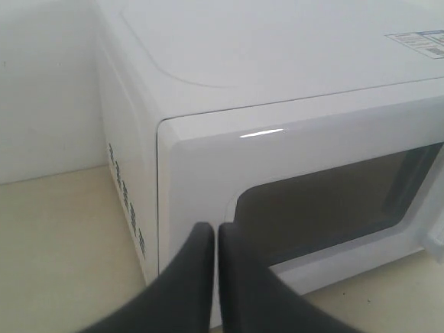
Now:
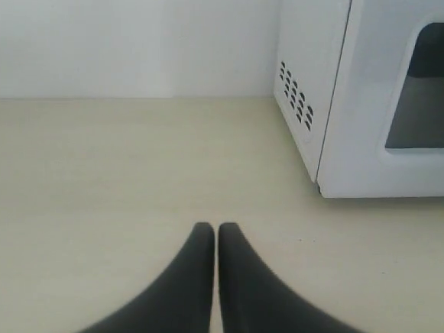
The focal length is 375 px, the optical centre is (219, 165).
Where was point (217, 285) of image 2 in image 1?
on the gripper
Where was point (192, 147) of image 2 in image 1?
[8, 274]
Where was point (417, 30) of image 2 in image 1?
[237, 195]
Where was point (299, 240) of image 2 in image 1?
out of view
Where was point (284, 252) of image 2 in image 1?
out of view
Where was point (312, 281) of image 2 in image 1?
out of view
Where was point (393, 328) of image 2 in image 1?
out of view
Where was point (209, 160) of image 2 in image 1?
[31, 294]
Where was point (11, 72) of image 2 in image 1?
out of view
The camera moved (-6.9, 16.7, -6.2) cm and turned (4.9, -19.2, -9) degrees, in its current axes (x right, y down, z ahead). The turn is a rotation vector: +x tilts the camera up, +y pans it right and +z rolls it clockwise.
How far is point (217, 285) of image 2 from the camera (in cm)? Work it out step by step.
Match in image 1: it moves with the camera, so can't triangulate
Estimated depth ≈ 9.5 cm
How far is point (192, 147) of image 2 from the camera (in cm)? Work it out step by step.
Match in image 1: (8, 274)
Lens distortion: small
Corrected for the turn = (8, 274) rotated by (-4.9, 19.2, 9) degrees = (134, 272)
Shift in y = 272 - 147 = 125 px
Pixels from centre = 272 - 165 = 107 px
Depth = (focal length * move down - pixels from centre * move ahead) / shift = (375 * 16.7 - 107 * (-6.2)) / 125 = (6262.5 - (-663.4)) / 125 = 6925.9 / 125 = 55.4 cm
